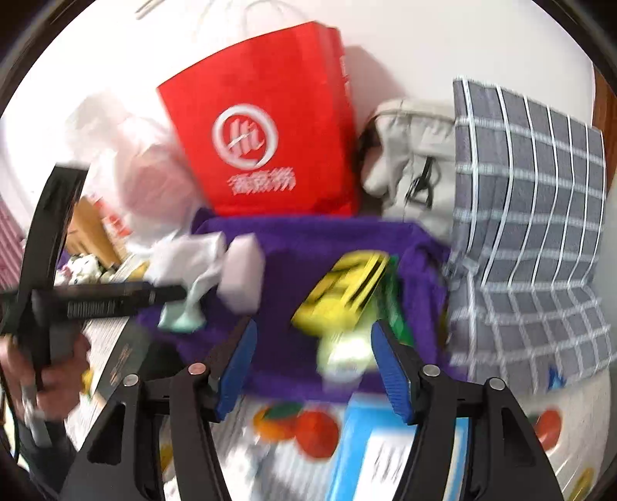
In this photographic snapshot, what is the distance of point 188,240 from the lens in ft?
0.899

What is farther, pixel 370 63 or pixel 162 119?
pixel 162 119

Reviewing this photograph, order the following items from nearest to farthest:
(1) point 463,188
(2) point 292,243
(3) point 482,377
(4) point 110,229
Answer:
(3) point 482,377 < (1) point 463,188 < (2) point 292,243 < (4) point 110,229

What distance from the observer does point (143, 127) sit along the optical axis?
0.269 meters

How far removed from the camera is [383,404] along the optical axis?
0.434 feet

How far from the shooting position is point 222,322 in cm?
26.6

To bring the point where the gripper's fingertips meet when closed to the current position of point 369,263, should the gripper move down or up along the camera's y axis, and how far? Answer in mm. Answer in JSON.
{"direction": "up", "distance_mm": 35}

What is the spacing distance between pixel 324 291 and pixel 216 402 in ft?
0.536

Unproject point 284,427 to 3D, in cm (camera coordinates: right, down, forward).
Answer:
(-2.6, 15.4, 18.1)

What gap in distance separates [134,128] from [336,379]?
0.424 metres

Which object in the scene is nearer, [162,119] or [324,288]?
[324,288]

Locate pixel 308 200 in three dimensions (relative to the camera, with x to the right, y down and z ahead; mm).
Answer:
(-5, -80, 302)

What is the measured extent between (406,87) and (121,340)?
1.639 ft

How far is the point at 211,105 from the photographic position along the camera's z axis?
0.221m

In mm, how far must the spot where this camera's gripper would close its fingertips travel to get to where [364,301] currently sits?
78

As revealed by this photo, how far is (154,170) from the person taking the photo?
299mm

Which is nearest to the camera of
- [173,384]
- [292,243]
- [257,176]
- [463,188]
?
[173,384]

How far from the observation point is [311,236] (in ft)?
1.042

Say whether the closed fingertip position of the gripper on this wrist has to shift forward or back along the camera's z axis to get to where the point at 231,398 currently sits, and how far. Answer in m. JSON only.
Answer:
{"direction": "back", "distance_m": 0.058}

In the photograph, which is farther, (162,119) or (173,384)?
(162,119)

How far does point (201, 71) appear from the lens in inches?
7.34

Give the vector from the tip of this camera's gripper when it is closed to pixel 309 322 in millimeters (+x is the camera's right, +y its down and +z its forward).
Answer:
(-4, 15, 69)

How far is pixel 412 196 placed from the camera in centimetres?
25.6

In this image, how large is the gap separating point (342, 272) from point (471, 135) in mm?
180

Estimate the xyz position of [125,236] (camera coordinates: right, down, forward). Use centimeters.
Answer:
(-34.1, -4.6, 33.2)

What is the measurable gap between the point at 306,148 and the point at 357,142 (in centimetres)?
9.4
